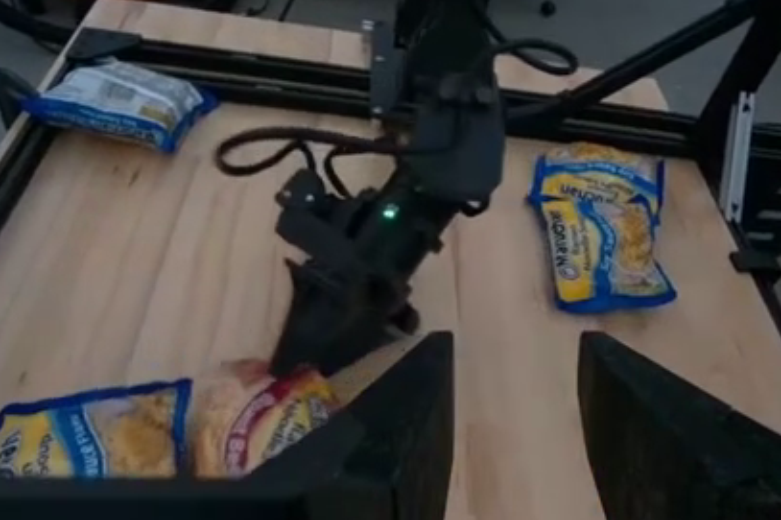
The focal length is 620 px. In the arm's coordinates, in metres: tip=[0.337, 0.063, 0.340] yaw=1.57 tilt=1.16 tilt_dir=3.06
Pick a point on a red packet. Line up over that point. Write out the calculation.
Red packet: at (267, 415)
Going straight down, the gripper lands: below the image
Error right in the image ≈ -0.096 m
Error up in the image ≈ 0.152 m
Image right, in the arm's axes = (cos(yaw), sin(yaw)) = (cos(1.57), sin(1.57)) = (0.001, 1.000)
Image up, in the arm's axes = (-sin(yaw), cos(yaw)) = (-1.000, 0.001)
Move = error right · image right + error up · image up = -0.096 · (0.001, 1.000) + 0.152 · (-1.000, 0.001) = (-0.152, -0.096) m
New position = tip + move = (0.337, 0.063) + (-0.152, -0.096) = (0.185, -0.033) m
Distance to move = √((-0.152)² + (-0.096)²) = 0.180 m
Lined up before moving (within 0.02 m)? 0.180 ≥ 0.02, so no
